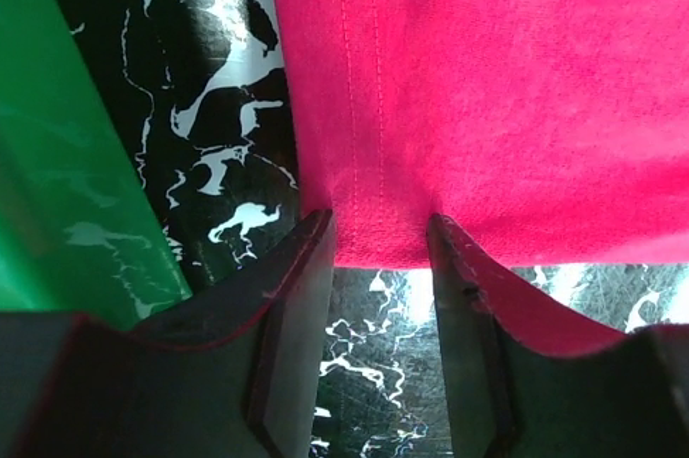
Q1. Determine the axial distance between the fingertips and the cloth located at x=558, y=19. Give it in cm.
A1. 2.0

Q2. does the tool need to go right to center on the cloth located at x=558, y=19
Yes or no?
A2. Yes

